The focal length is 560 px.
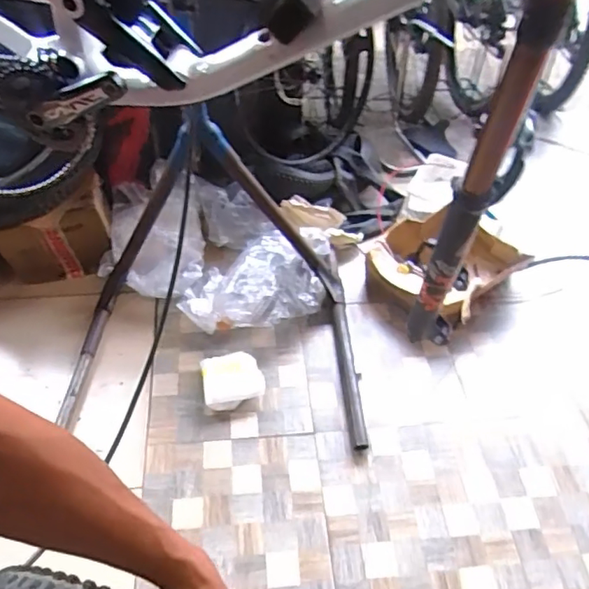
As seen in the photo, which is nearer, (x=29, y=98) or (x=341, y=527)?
(x=29, y=98)

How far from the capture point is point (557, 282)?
1.69m

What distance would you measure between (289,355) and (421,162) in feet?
3.09

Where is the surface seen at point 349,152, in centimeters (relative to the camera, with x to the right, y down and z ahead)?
(18.9, -49.0, 191.1)

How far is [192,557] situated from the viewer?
18.48 inches

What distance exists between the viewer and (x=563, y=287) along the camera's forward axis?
1684 millimetres

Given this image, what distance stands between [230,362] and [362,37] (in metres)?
1.36

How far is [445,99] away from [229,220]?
139.1 cm

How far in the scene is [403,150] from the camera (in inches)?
85.57

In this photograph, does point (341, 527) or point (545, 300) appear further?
point (545, 300)

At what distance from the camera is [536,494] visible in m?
1.26

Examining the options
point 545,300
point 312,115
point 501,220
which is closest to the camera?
point 545,300

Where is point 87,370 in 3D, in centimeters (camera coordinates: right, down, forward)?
(-54.0, 19.8, 145.0)

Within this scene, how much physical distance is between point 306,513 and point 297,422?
222 mm

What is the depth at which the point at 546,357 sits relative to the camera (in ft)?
4.97

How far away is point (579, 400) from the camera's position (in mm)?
1431

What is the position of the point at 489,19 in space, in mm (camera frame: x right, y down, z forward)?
(763, -1078, 2173)

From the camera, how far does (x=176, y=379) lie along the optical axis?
143.5 centimetres

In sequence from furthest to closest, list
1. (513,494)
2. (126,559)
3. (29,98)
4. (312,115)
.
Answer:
(312,115) > (513,494) > (29,98) > (126,559)

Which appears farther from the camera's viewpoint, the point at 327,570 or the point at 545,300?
the point at 545,300

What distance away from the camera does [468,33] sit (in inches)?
90.30

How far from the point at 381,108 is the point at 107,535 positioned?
246.2cm

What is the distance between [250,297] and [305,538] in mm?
636
